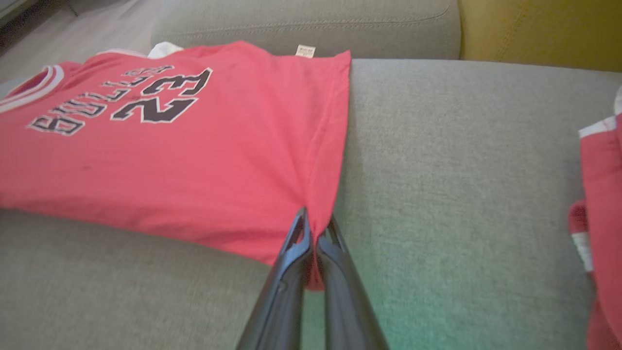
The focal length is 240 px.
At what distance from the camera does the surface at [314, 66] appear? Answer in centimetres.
approx. 22.0 cm
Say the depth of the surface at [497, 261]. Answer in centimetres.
approx. 11.9 cm
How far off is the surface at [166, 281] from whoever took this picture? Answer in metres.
approx. 0.134 m
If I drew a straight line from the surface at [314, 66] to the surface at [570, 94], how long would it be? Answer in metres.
approx. 0.213 m
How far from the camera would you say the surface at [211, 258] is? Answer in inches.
approx. 5.4 in
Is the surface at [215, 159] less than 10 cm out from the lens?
no
